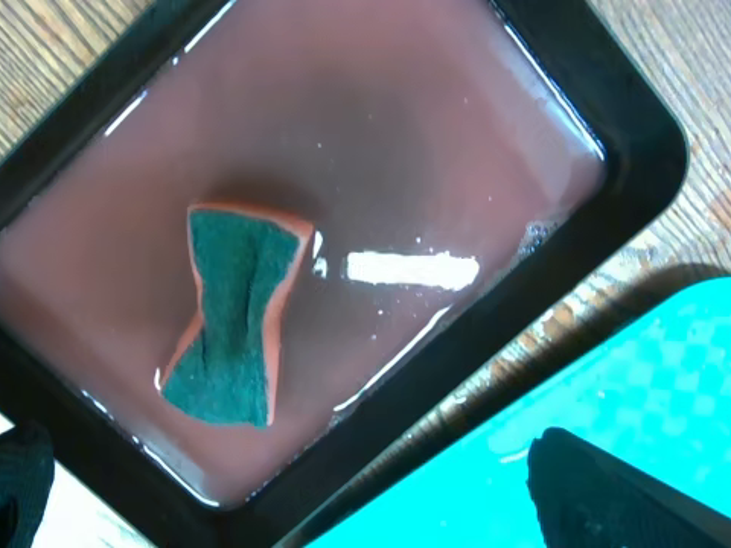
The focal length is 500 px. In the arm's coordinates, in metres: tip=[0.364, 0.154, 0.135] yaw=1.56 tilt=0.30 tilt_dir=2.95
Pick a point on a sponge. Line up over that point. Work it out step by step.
Sponge: at (233, 311)
Going straight down, the gripper lands at: (275, 311)
Gap right in the image ≈ -0.017 m
Gap up in the image ≈ 0.000 m
Image right, in the arm's axes = (cos(yaw), sin(yaw)) = (cos(1.56), sin(1.56)) = (0.011, 1.000)
Image up, in the arm's axes = (-sin(yaw), cos(yaw)) = (-1.000, 0.011)
Move = gap right × image right + gap up × image up = -0.017 × (0.011, 1.000) + 0.000 × (-1.000, 0.011) = (0.000, -0.017) m
Target = tip + move = (0.364, 0.154) + (0.000, -0.017) = (0.364, 0.137) m
Distance to move = √(0.000² + (-0.017)²) = 0.017 m
Lined up to begin with (within 0.02 m)? 0.017 < 0.02, so yes
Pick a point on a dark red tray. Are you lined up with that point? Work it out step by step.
Dark red tray: at (34, 229)
Going straight down, the gripper lands at: (275, 311)
Gap right in the image ≈ -0.107 m
Gap up in the image ≈ 0.032 m
Image right, in the arm's axes = (cos(yaw), sin(yaw)) = (cos(1.56), sin(1.56)) = (0.011, 1.000)
Image up, in the arm's axes = (-sin(yaw), cos(yaw)) = (-1.000, 0.011)
Move = gap right × image right + gap up × image up = -0.107 × (0.011, 1.000) + 0.032 × (-1.000, 0.011) = (-0.033, -0.107) m
Target = tip + move = (0.364, 0.154) + (-0.033, -0.107) = (0.331, 0.047) m
Distance to move = √((-0.033)² + (-0.107)²) = 0.112 m
Lined up (within 0.02 m)? 0.112 ≥ 0.02, so no
